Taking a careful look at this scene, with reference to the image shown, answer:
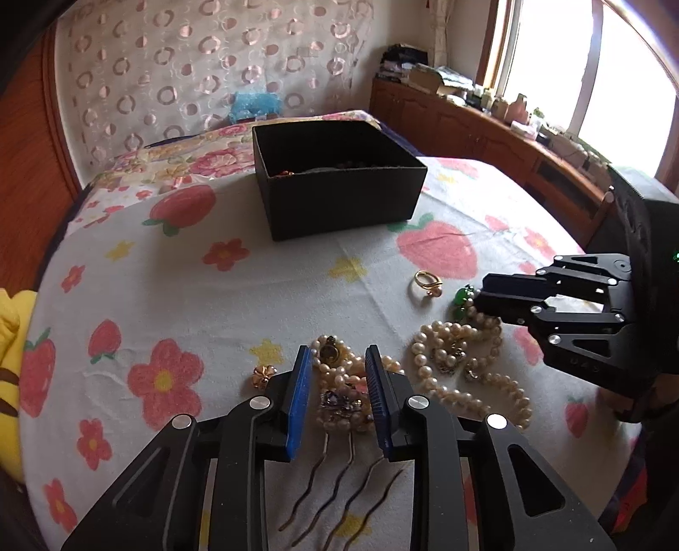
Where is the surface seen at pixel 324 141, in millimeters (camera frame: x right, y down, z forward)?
(-16, -160, 253)

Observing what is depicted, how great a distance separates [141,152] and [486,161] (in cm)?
177.1

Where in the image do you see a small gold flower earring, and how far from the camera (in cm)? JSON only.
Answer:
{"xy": [261, 376], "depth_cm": 12.8}

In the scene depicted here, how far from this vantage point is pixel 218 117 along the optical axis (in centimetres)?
145.8

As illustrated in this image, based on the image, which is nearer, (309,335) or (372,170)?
(309,335)

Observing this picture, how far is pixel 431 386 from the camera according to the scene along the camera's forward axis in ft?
0.439

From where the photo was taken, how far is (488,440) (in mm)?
56

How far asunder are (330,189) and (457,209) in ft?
0.525

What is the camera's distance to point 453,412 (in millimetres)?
127

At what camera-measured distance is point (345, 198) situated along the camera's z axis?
184mm

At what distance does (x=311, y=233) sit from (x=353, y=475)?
168 mm

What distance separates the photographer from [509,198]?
30.2cm

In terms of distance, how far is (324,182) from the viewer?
167 millimetres

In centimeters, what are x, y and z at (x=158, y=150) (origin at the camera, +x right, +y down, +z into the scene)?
(-85.0, -64.8, 88.1)

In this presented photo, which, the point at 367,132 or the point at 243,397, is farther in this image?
the point at 367,132

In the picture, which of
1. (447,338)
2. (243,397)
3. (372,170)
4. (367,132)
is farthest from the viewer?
(367,132)

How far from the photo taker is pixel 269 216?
0.614ft

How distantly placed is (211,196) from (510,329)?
0.295 m

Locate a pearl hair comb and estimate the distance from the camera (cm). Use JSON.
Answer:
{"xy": [340, 390], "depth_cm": 11.8}
